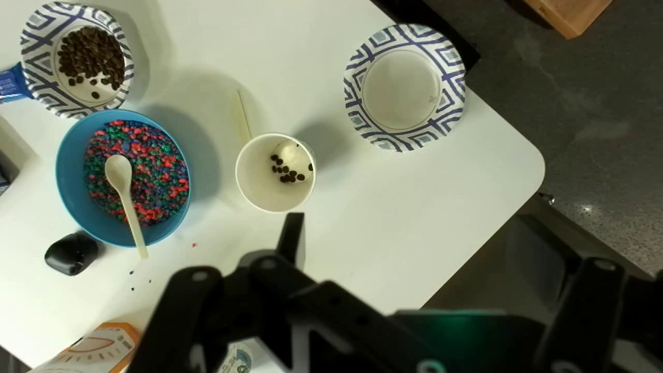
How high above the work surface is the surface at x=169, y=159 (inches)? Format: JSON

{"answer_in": 1.3}

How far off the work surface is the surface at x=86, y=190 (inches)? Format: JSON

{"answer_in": 1.6}

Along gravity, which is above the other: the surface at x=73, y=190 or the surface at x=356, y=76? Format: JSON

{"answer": "surface at x=73, y=190"}

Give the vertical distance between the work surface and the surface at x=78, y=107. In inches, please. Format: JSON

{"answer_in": 0.8}

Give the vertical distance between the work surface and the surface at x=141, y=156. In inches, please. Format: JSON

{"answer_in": 1.4}

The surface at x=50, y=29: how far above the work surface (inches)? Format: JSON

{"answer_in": 0.9}

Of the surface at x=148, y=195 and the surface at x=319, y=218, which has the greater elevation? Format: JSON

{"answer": "surface at x=148, y=195"}

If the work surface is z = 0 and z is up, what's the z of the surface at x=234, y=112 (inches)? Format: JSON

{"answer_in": 0.0}

